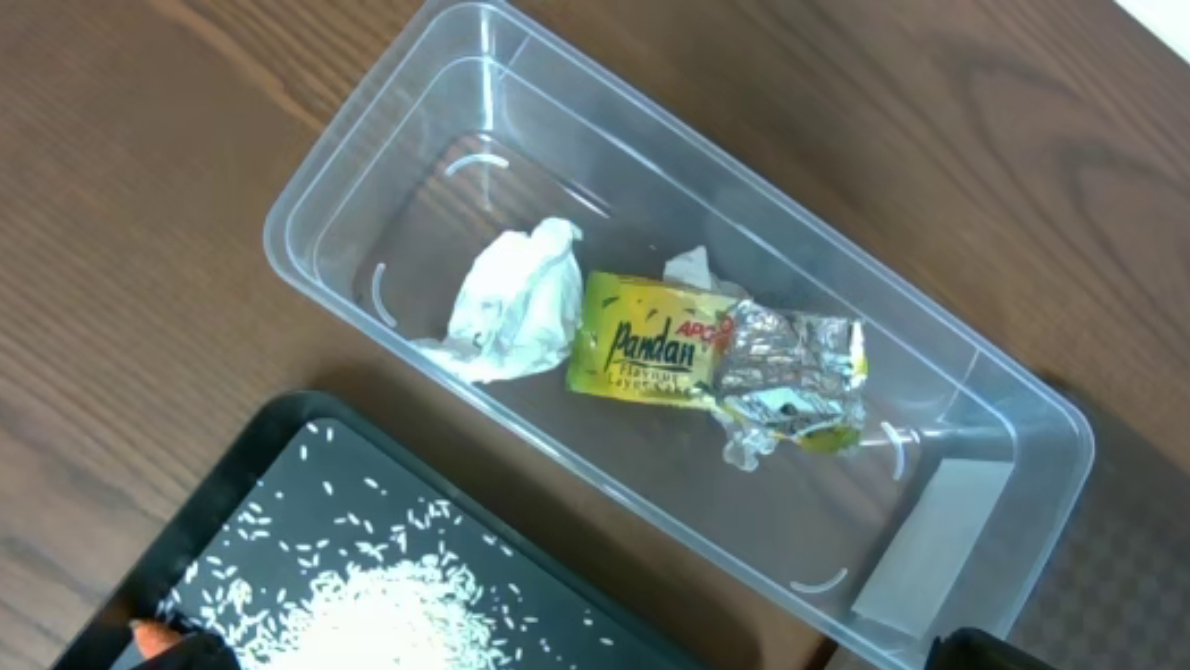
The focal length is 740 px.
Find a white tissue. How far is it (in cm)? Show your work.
Position in the image: (516, 307)
Endpoints: (471, 269), (571, 344)
Size in the image = sqrt((571 - 471)^2 + (344 - 269)^2) = 125 px
Physical size ≈ 5.6 cm
Depth = focal length * physical size / size in the image = 740 * 5.6 / 125 = 33.2 cm
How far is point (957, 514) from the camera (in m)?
0.345
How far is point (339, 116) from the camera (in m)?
0.262
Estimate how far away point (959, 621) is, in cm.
30.4
